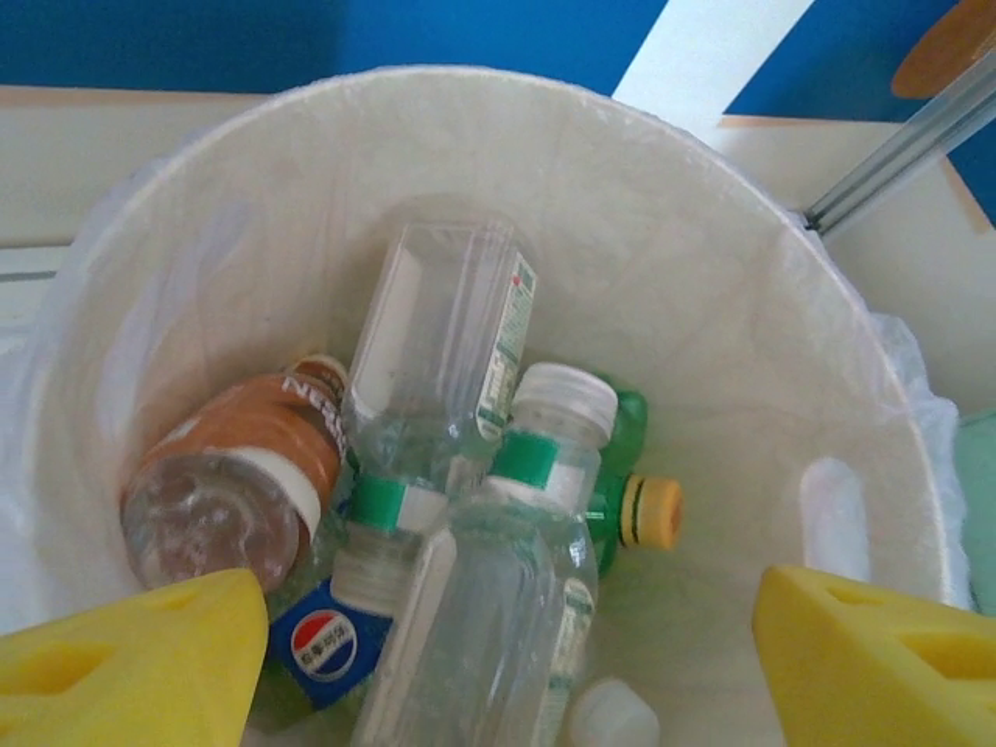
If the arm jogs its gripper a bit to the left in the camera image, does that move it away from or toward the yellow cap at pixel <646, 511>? away from
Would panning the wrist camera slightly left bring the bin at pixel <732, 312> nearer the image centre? no
